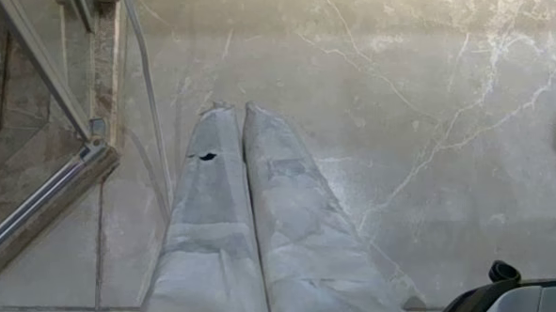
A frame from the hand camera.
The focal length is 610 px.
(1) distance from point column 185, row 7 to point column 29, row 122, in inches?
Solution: It comes to 9.1 in.
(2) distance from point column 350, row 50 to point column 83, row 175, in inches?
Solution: It comes to 13.4 in.
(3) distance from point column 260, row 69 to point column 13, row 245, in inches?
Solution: It comes to 13.3 in.
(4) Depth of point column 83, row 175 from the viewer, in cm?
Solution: About 62.4 cm.
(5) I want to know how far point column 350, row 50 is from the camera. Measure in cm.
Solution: Roughly 73.8 cm from the viewpoint.
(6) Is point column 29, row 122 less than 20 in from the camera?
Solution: Nope.
